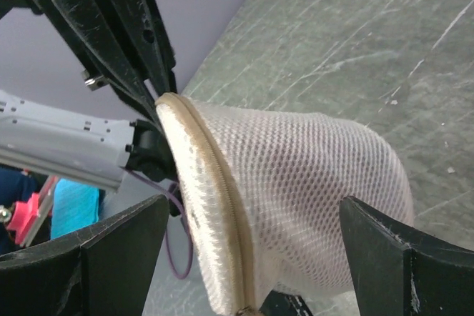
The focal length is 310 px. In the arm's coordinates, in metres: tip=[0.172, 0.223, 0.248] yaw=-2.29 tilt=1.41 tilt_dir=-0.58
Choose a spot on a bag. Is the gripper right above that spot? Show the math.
Bag: at (271, 165)
Going straight down, the gripper lands at: (303, 222)
Offset right in the picture ~ -0.004 m
Offset up in the picture ~ 0.029 m
Picture right, in the arm's axes = (cos(yaw), sin(yaw)) = (cos(-2.29), sin(-2.29)) = (-0.659, -0.752)
Picture up, in the arm's axes = (-sin(yaw), cos(yaw)) = (0.752, -0.659)
Move = offset right * picture right + offset up * picture up = -0.004 * (-0.659, -0.752) + 0.029 * (0.752, -0.659) = (0.024, -0.016) m
Goal = tip + move = (0.172, 0.223) + (0.024, -0.016) = (0.196, 0.207) m
Distance to move = sqrt(0.024**2 + (-0.016)**2) = 0.029 m
Lined up (within 0.02 m)? 0.029 >= 0.02, so no
